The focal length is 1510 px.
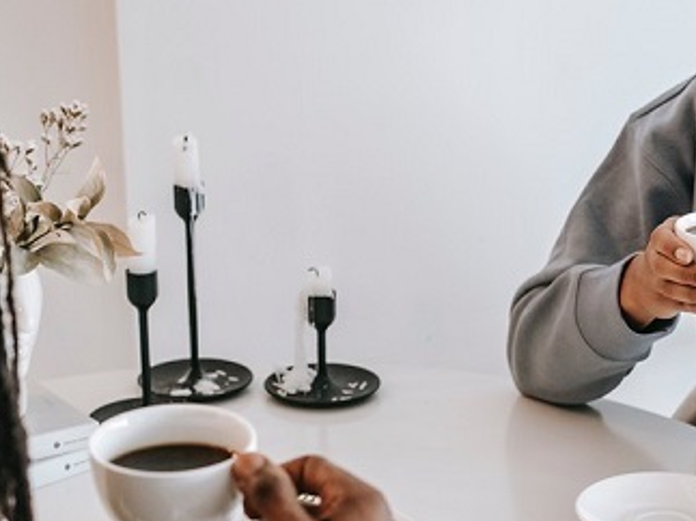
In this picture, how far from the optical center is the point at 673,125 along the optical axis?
1.62m

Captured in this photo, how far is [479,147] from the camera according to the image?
78.8 inches

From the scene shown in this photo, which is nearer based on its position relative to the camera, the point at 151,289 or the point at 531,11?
the point at 151,289

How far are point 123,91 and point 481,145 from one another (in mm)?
467

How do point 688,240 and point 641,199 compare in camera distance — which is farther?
point 641,199

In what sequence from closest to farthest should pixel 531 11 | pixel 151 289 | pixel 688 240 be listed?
pixel 688 240
pixel 151 289
pixel 531 11

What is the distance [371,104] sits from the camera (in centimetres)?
196

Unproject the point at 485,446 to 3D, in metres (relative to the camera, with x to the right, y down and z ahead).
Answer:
(0.13, 0.18, 1.45)

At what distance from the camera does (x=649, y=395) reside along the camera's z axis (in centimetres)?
215

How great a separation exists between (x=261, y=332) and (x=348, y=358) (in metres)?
0.12

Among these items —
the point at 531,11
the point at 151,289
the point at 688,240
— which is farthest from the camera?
the point at 531,11

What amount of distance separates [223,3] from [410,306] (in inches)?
19.0

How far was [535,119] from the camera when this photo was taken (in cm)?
200

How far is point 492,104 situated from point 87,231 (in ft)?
2.48

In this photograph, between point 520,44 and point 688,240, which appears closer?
point 688,240

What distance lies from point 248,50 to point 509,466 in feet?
2.41

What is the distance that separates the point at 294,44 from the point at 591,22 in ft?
1.29

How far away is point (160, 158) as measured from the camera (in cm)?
194

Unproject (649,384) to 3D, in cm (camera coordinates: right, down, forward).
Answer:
(43, 18, 214)

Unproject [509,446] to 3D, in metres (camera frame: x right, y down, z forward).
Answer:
(0.16, 0.18, 1.46)

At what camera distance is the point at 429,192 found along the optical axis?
6.60 feet

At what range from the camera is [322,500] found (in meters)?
0.92

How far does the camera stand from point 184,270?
1.99 metres
